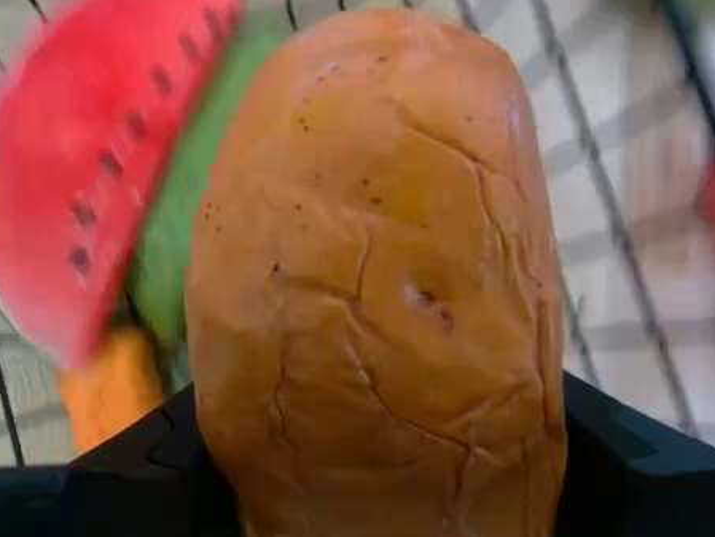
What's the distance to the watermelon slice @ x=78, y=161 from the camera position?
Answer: About 16.5 cm.
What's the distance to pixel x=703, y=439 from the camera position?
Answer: About 25.5 cm.
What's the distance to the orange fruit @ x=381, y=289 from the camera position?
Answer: About 6.1 cm.
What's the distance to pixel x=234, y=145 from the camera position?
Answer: About 7.2 cm.
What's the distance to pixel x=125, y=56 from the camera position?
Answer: About 17.2 cm.
